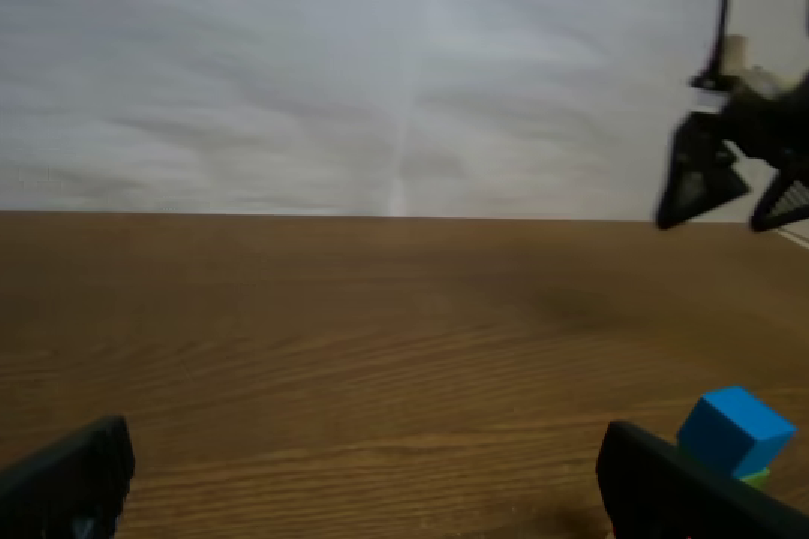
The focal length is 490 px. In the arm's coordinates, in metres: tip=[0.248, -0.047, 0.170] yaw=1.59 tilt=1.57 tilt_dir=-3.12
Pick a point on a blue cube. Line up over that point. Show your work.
Blue cube: at (737, 428)
Spot straight below the gripper: below the image
Error right in the image ~ 0.179 m
Error up in the image ~ 0.106 m
Image right, in the arm's axes = (cos(yaw), sin(yaw)) = (cos(1.59), sin(1.59)) = (-0.019, 1.000)
Image up, in the arm's axes = (-sin(yaw), cos(yaw)) = (-1.000, -0.019)
Move = error right * image right + error up * image up = 0.179 * (-0.019, 1.000) + 0.106 * (-1.000, -0.019) = (-0.109, 0.177) m
Goal = tip + move = (0.248, -0.047) + (-0.109, 0.177) = (0.139, 0.130) m
Length of the move = sqrt((-0.109)**2 + 0.177**2) = 0.208 m
Lined up before the move (within 0.02 m)? 0.208 >= 0.02, so no
